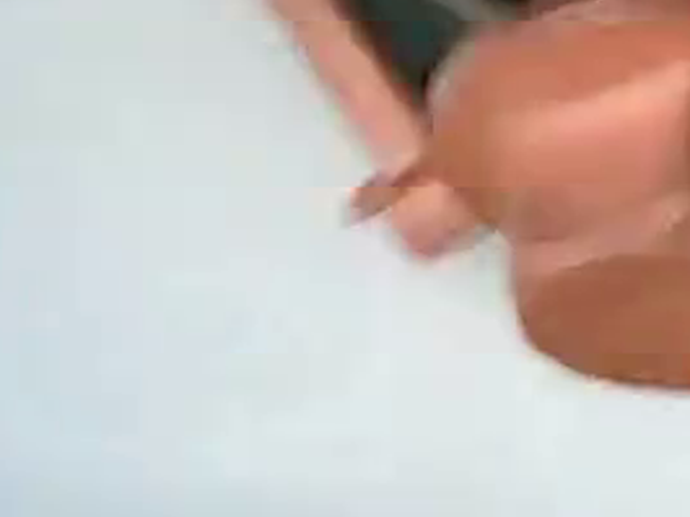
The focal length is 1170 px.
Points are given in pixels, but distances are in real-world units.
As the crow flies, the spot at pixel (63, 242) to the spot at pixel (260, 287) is 1.7 in.
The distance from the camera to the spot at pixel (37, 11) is 10.3 in.
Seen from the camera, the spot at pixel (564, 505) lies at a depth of 10.3 in.
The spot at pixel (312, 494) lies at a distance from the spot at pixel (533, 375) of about 2.2 in.
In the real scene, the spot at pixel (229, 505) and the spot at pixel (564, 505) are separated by 2.9 in, point to point.
